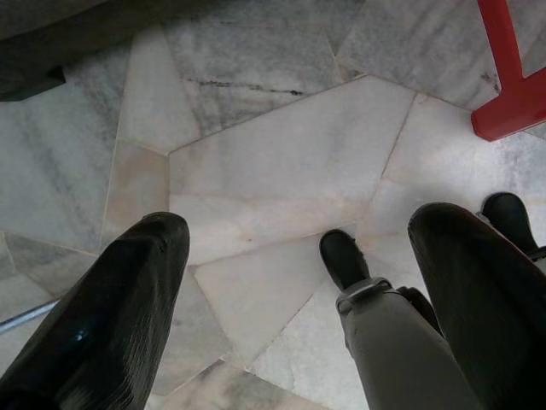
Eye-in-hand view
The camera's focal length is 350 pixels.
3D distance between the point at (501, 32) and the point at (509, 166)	9.2 in.
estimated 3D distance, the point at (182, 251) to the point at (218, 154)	23.0 in.
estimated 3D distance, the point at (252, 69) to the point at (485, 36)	16.1 in.
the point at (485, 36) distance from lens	23.4 in.
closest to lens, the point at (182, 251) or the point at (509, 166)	The point at (182, 251).
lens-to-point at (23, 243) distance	28.8 in.
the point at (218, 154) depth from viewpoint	26.2 in.
